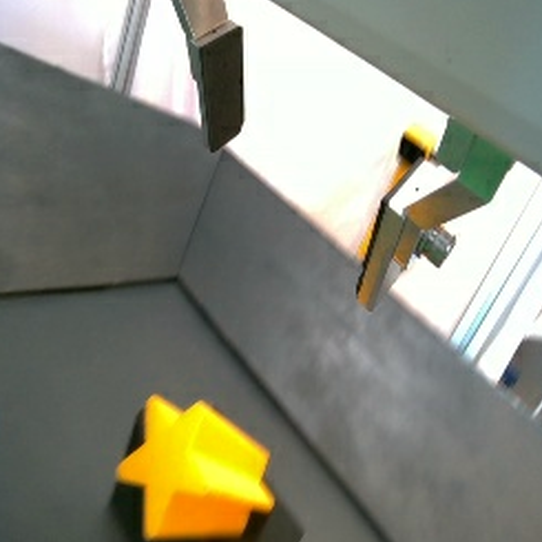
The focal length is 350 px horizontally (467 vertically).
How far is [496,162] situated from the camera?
0.08 metres

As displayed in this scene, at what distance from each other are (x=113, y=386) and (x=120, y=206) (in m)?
0.20

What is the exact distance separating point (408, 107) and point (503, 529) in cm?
46.3

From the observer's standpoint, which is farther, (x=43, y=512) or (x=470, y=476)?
(x=470, y=476)

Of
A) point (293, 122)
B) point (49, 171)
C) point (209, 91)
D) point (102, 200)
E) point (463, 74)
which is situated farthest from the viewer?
point (293, 122)

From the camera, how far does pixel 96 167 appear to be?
17.54 inches

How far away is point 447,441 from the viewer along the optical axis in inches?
16.38

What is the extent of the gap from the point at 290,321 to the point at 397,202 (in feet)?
1.30

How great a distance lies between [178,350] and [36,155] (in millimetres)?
235

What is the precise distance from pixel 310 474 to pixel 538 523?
0.25 meters

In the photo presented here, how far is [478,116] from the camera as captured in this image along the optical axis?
6.6 cm

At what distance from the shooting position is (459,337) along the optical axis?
51.4 centimetres

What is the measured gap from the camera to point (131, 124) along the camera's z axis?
495mm

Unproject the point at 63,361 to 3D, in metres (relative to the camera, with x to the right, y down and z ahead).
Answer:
(-0.207, 0.068, 0.339)

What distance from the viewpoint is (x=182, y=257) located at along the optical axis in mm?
557

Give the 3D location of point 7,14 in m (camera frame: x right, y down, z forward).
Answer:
(-0.584, -0.427, 0.756)

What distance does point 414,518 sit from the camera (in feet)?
1.27

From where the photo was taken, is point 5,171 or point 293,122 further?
point 293,122

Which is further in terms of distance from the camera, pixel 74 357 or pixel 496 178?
pixel 74 357

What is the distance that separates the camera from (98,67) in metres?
0.93

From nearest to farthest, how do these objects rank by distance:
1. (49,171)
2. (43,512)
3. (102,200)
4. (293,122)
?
(43,512) < (49,171) < (102,200) < (293,122)

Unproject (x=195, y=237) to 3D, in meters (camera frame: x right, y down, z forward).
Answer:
(-0.125, -0.041, 0.573)

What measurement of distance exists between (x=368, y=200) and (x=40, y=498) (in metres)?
0.54
